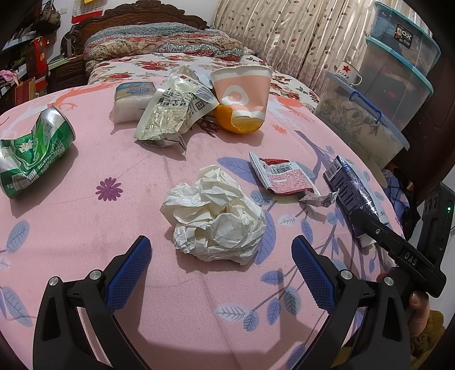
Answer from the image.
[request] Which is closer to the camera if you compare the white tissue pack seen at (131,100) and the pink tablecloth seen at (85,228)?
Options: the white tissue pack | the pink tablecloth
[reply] the pink tablecloth
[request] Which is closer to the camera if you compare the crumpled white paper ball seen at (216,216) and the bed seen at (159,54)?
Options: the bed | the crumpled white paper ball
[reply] the crumpled white paper ball
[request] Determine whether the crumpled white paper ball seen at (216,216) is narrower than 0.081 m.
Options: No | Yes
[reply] Yes
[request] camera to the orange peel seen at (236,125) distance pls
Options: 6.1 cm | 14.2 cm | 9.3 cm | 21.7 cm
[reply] 21.7 cm
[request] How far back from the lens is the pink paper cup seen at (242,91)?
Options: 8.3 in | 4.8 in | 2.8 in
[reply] 8.3 in
